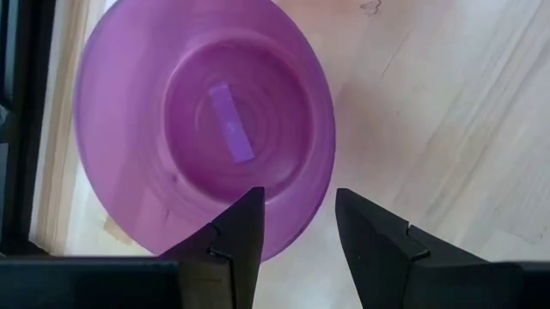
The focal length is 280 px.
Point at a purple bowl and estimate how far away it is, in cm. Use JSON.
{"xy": [202, 129], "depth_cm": 15.6}
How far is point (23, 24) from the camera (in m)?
0.176
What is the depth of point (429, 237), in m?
0.067
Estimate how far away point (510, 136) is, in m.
0.118
